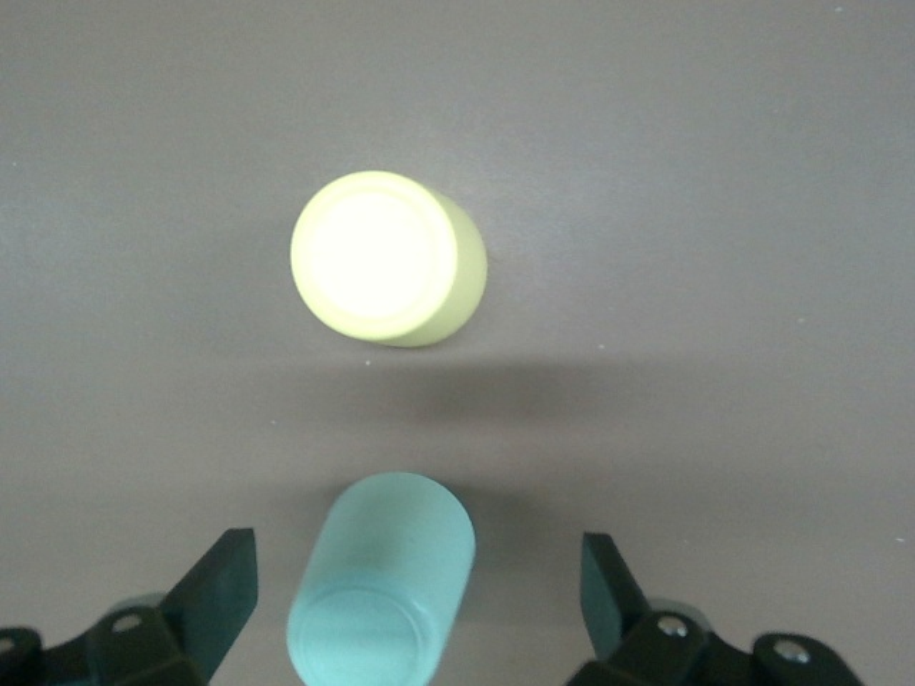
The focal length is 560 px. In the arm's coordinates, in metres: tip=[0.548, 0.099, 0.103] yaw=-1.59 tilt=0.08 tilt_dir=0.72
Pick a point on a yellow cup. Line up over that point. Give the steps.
Yellow cup: at (386, 260)
Going straight down, the gripper lands at: (449, 454)
Offset right in the picture ~ -0.014 m
Offset up in the picture ~ 0.087 m
Picture right, in the arm's axes = (cos(yaw), sin(yaw)) = (cos(-1.59), sin(-1.59)) = (-0.019, -1.000)
Picture up, in the arm's axes = (-sin(yaw), cos(yaw)) = (1.000, -0.019)
Move = offset right * picture right + offset up * picture up = -0.014 * (-0.019, -1.000) + 0.087 * (1.000, -0.019) = (0.087, 0.012) m
Goal = tip + move = (0.548, 0.099) + (0.087, 0.012) = (0.635, 0.111) m
Distance to move = sqrt(0.087**2 + 0.012**2) = 0.088 m
Lined up already (within 0.02 m)? 0.088 >= 0.02, so no
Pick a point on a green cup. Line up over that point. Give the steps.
Green cup: at (385, 579)
Going straight down, the gripper lands at: (449, 454)
Offset right in the picture ~ -0.017 m
Offset up in the picture ~ -0.021 m
Picture right, in the arm's axes = (cos(yaw), sin(yaw)) = (cos(-1.59), sin(-1.59)) = (-0.019, -1.000)
Picture up, in the arm's axes = (-sin(yaw), cos(yaw)) = (1.000, -0.019)
Move = offset right * picture right + offset up * picture up = -0.017 * (-0.019, -1.000) + (-0.021) * (1.000, -0.019) = (-0.021, 0.017) m
Goal = tip + move = (0.548, 0.099) + (-0.021, 0.017) = (0.527, 0.116) m
Distance to move = sqrt((-0.021)**2 + 0.017**2) = 0.027 m
Lined up already (within 0.02 m)? 0.027 >= 0.02, so no
